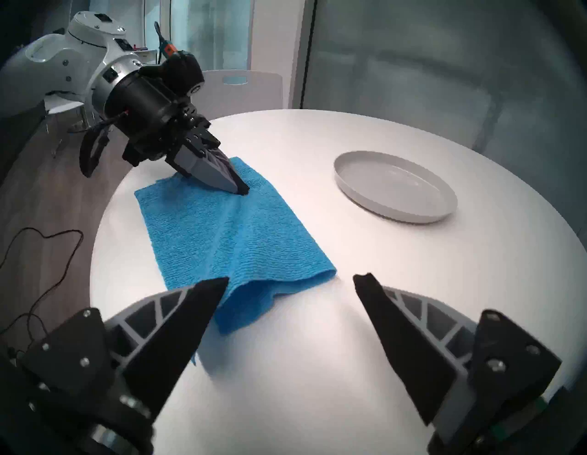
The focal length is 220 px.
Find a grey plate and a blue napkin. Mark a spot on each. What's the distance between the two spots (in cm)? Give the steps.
Grey plate: at (390, 185), depth ≈ 33.5 cm
Blue napkin: at (206, 233), depth ≈ 21.4 cm
Offset across the image ≈ 24.4 cm
Depth offset = 33.5 − 21.4 = 12.1 cm
Distance = √(offset across the image² + depth offset²) = √(24.4² + 12.1²) = 27.2 cm
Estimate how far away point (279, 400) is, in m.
0.118
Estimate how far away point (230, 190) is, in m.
0.259
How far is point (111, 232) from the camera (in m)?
0.201
